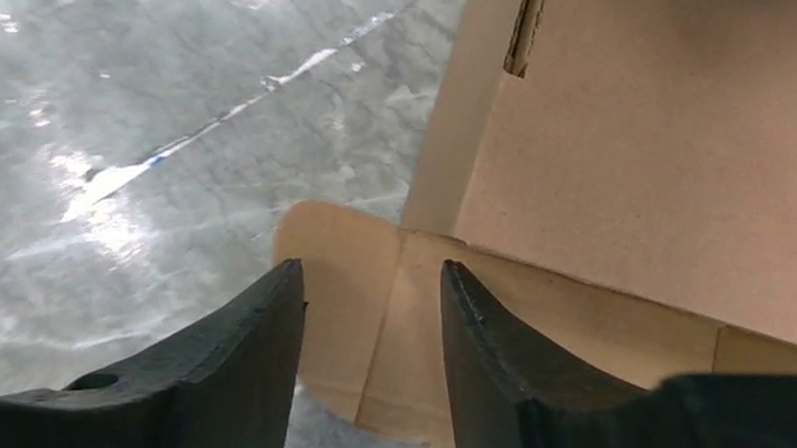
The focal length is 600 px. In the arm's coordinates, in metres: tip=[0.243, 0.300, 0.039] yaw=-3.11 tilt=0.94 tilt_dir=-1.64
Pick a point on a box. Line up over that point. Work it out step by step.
Box: pixel (647, 129)
Where the gripper would land: (364, 272)
Error right in the picture ≈ 0.055 m
Error up in the picture ≈ 0.032 m
Picture right, in the arm's axes = (cos(yaw), sin(yaw)) = (cos(-3.11), sin(-3.11)) = (-1.000, -0.032)
Picture up, in the arm's axes = (-sin(yaw), cos(yaw)) = (0.032, -1.000)
Move = error right · picture right + error up · picture up = 0.055 · (-1.000, -0.032) + 0.032 · (0.032, -1.000) = (-0.054, -0.034) m
Goal = tip + move = (0.243, 0.300) + (-0.054, -0.034) = (0.189, 0.266) m
Distance to move = √((-0.054)² + (-0.034)²) = 0.064 m
Lined up before the move (within 0.02 m)? 0.064 ≥ 0.02, so no
